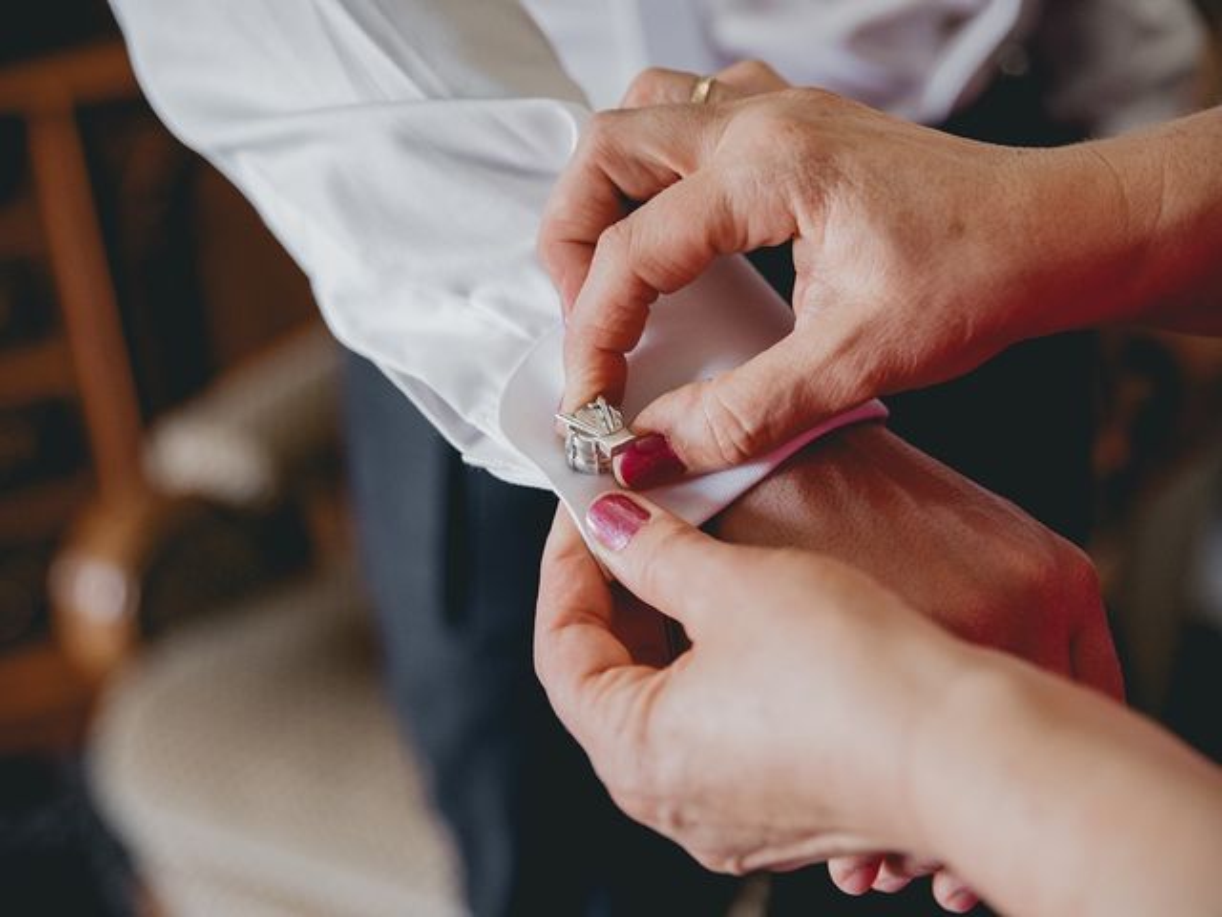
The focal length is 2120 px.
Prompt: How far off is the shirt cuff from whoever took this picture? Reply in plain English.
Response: The distance from the camera to the shirt cuff comes out to 52.4 centimeters.

